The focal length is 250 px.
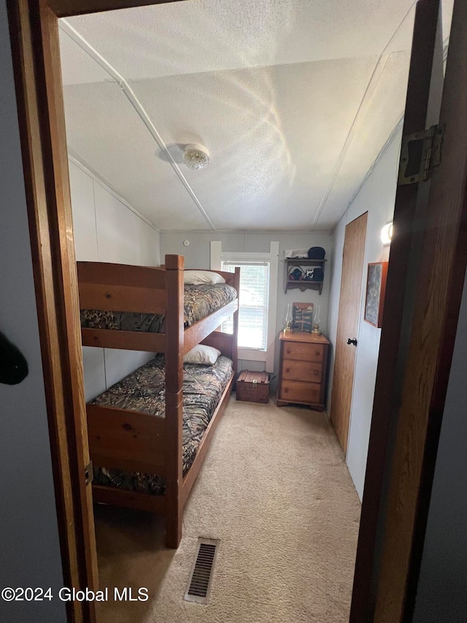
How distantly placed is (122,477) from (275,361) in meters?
2.36

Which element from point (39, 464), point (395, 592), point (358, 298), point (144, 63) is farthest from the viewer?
point (358, 298)

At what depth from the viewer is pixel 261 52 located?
100 cm

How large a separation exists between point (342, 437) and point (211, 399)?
4.16 feet

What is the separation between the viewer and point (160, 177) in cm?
203

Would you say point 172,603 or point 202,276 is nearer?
point 172,603

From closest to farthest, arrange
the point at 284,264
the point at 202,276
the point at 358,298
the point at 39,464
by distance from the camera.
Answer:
the point at 39,464, the point at 358,298, the point at 202,276, the point at 284,264

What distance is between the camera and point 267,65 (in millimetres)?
1072

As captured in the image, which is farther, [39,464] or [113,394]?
[113,394]

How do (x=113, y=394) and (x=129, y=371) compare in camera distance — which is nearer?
(x=113, y=394)

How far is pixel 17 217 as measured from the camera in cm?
57

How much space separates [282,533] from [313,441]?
3.33 ft

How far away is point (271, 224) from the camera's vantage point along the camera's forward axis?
9.89ft

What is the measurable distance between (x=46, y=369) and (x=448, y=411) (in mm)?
892

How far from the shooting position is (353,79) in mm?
1113

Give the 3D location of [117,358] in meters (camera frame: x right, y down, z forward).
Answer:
(-1.16, 0.47, 2.46)

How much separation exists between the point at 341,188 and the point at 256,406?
2.54 meters

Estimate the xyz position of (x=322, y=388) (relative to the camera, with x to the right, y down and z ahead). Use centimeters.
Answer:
(106, 91, 292)

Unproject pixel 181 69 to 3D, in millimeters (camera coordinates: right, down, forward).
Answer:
(-235, -1089, 1106)

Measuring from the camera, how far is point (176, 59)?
3.46 feet

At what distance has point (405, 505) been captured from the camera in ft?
1.75

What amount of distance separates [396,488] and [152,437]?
1.18 metres

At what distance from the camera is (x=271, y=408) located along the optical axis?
3.04m
